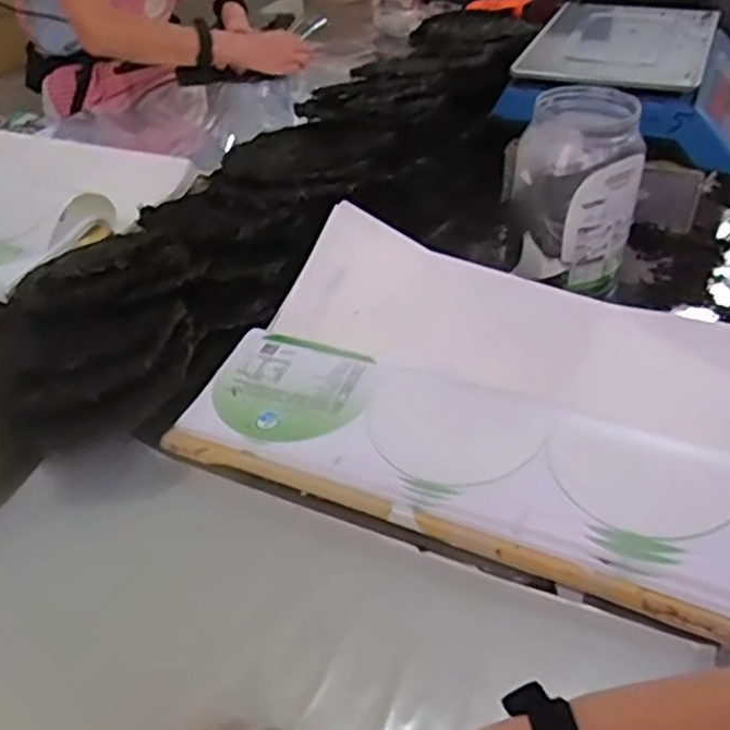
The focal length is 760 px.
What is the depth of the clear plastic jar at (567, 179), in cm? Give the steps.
Opposite edges: (612, 88), (570, 291)
True size ≈ 22.8 cm
Size in pixels = sqrt((612 - 570)^2 + (291 - 88)^2) = 207 px
Depth = focal length * true size / size in pixels = 760 * 22.8 / 207 = 83.7 cm
